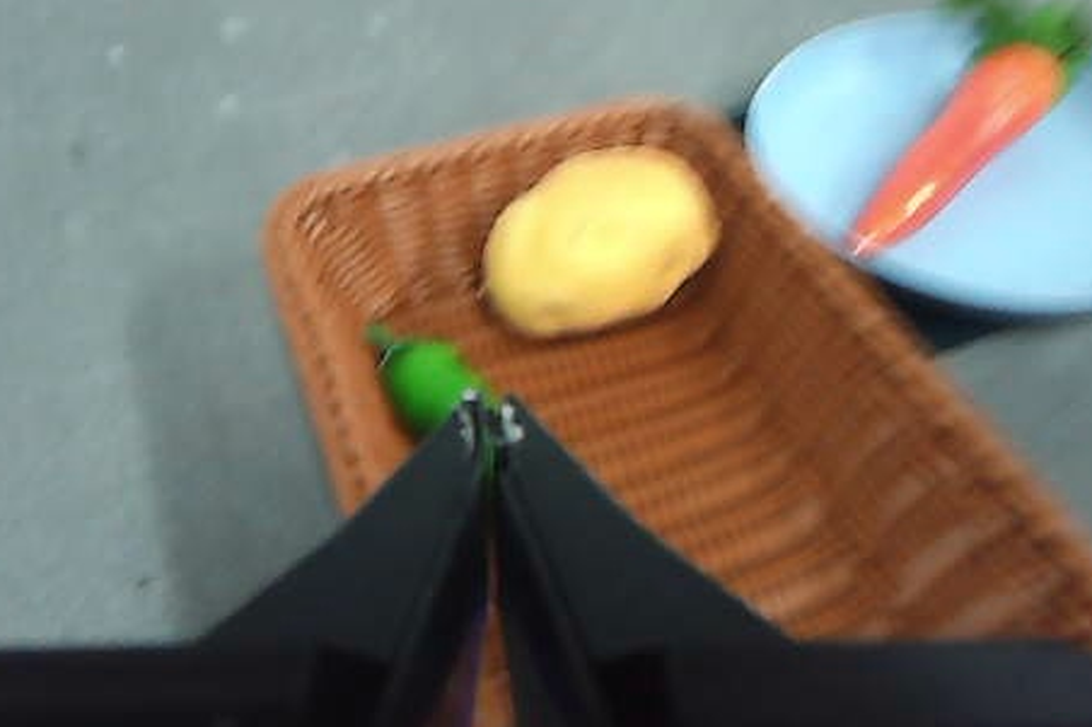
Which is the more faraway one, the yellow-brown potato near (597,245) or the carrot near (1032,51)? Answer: That's the carrot.
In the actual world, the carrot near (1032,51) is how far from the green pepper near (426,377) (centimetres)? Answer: They're about 34.8 cm apart.
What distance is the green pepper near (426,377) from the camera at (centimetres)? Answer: Close to 38.3 cm.
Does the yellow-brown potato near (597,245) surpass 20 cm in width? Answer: no
